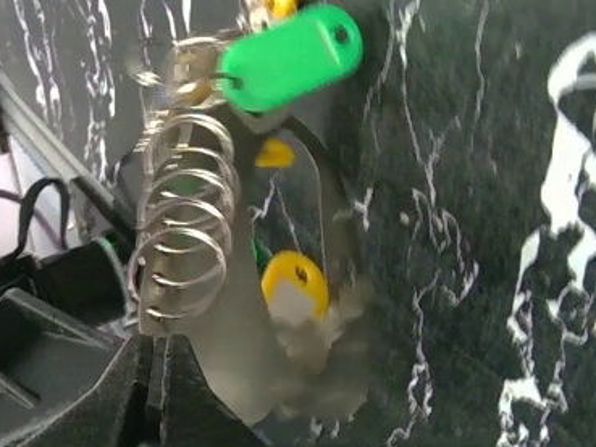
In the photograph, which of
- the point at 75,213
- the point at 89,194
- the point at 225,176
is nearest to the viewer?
the point at 225,176

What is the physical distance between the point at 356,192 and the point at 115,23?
0.204 metres

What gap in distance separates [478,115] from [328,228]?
0.082 m

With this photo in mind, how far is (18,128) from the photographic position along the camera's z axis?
676 millimetres

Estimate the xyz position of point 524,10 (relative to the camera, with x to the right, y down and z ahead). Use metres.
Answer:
(0.054, -0.052, 0.185)

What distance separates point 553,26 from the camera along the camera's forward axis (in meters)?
0.180

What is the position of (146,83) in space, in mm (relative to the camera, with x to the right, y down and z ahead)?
(-81, -74, 368)

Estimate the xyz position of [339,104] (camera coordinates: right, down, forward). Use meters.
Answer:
(0.014, -0.042, 0.255)

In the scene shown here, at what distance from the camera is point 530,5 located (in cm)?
18.4

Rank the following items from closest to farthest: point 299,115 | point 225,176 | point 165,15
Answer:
point 225,176 → point 299,115 → point 165,15

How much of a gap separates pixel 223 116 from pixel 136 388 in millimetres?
116

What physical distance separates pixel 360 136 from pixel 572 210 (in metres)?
0.081

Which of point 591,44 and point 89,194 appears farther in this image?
point 89,194

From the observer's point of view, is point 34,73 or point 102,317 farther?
point 34,73

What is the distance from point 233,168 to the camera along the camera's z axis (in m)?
0.195

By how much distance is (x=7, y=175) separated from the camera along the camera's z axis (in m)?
0.741

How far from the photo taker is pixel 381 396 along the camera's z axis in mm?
293

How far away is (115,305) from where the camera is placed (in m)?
0.483

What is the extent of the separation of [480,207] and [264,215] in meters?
0.126

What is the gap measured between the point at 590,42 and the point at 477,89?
0.035 meters

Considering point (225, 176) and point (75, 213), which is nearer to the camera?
point (225, 176)

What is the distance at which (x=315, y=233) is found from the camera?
0.968ft

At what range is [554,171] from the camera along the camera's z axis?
19.3 cm
